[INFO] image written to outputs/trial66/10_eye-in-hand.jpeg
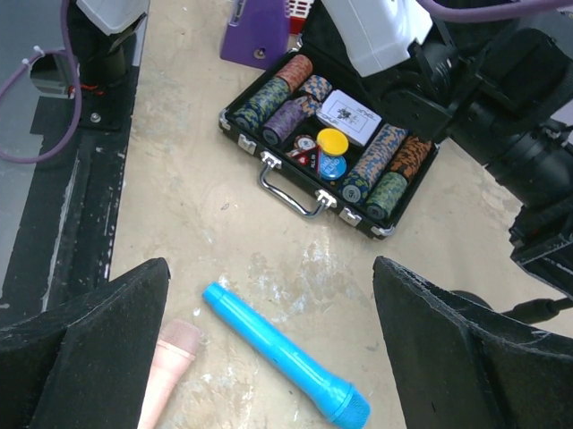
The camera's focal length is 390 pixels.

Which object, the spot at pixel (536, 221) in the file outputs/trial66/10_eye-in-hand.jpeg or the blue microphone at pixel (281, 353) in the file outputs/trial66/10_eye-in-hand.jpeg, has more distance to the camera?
The blue microphone at pixel (281, 353) in the file outputs/trial66/10_eye-in-hand.jpeg
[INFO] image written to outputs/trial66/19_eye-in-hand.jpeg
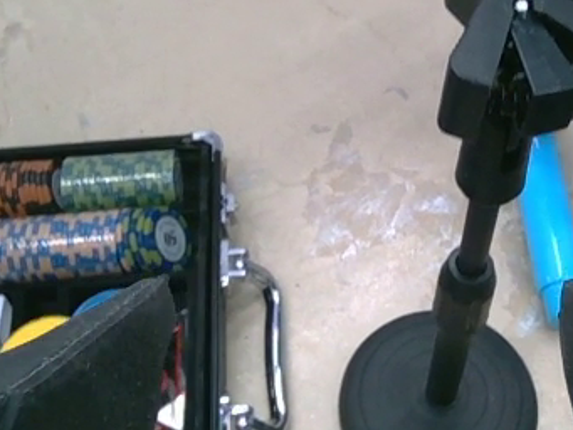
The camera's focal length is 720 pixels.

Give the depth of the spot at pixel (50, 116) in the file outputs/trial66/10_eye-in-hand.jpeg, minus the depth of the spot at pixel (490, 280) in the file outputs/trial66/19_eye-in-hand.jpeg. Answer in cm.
24.9 cm
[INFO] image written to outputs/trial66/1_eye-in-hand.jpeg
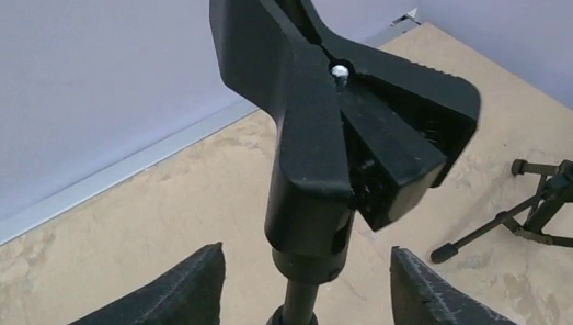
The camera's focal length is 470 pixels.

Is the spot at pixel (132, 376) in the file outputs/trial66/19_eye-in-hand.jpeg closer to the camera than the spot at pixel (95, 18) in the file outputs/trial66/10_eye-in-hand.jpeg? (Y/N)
Y
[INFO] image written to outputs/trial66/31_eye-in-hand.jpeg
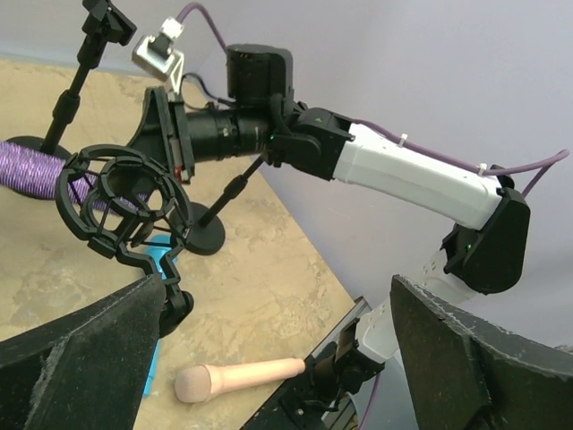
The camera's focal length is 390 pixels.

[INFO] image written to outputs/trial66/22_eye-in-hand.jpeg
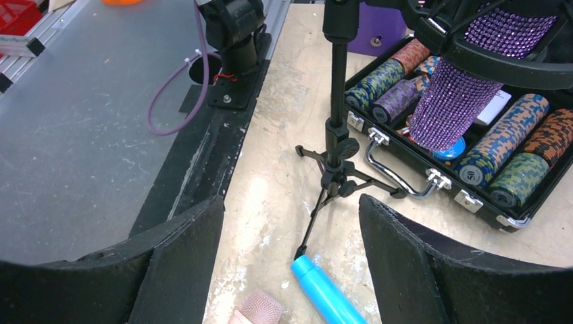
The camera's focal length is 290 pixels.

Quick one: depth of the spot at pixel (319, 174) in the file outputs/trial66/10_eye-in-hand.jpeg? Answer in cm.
Approximately 58.0 cm
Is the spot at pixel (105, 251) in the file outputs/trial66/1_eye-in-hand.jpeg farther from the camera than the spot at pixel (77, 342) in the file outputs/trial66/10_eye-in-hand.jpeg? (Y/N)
Y
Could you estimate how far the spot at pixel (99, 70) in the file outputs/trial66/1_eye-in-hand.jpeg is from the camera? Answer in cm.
Approximately 38.8 cm
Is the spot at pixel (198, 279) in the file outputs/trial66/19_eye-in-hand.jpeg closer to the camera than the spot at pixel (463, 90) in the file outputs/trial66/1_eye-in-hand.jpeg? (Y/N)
N
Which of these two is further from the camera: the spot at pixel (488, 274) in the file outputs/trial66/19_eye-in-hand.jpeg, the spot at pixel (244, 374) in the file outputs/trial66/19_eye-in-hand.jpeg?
The spot at pixel (244, 374) in the file outputs/trial66/19_eye-in-hand.jpeg
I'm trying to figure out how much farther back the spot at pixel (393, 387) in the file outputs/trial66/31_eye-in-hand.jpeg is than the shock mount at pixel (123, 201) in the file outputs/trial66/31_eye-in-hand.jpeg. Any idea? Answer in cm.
Approximately 54.9 cm
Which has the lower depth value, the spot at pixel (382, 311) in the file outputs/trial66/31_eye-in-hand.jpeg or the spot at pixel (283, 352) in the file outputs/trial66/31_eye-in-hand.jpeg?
The spot at pixel (382, 311) in the file outputs/trial66/31_eye-in-hand.jpeg
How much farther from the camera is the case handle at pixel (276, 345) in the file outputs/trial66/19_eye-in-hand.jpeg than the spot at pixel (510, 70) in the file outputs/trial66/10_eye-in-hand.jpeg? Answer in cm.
13.9 cm
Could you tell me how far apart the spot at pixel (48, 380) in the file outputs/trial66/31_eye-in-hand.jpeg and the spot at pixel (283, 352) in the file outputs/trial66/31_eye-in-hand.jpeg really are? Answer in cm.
Approximately 63.1 cm
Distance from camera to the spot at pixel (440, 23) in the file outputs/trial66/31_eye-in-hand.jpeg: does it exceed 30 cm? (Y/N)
Y
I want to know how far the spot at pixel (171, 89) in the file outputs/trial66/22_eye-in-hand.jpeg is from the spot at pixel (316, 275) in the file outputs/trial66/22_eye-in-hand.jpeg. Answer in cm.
Approximately 41.6 cm
